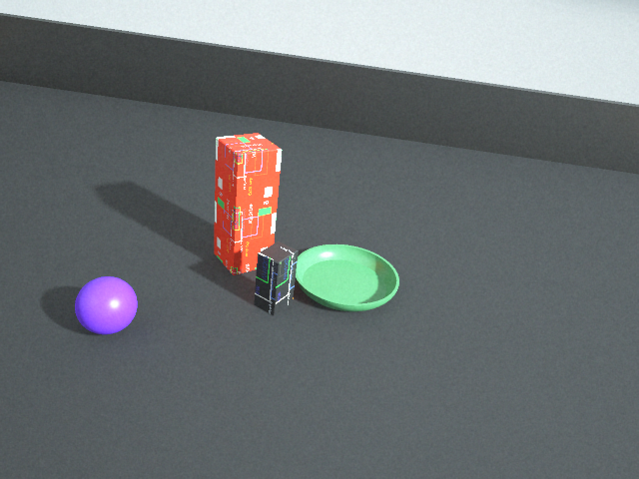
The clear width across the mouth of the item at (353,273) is 9 cm.
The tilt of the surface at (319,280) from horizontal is 0°.
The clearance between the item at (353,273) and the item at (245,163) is 2 cm.
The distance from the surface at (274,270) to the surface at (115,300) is 12 cm.
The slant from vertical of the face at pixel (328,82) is 0°.
